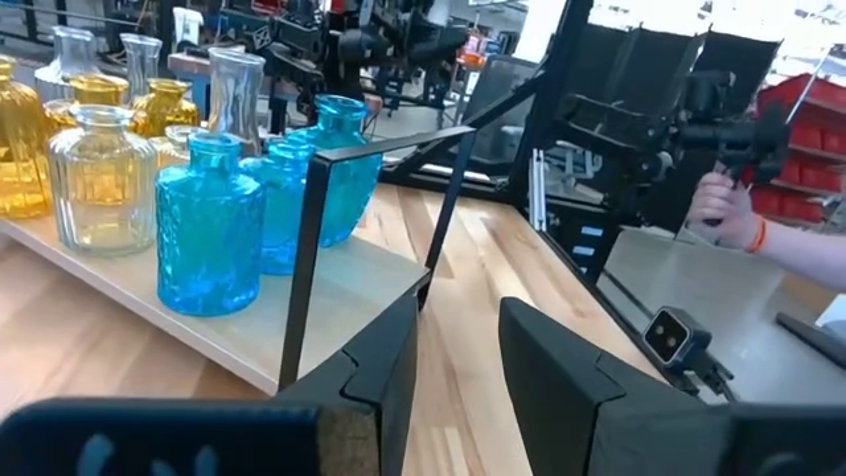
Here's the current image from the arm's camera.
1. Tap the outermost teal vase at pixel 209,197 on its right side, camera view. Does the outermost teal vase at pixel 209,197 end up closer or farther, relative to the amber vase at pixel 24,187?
Closer.
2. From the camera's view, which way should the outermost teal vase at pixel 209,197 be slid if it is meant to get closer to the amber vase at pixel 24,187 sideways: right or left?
Left.
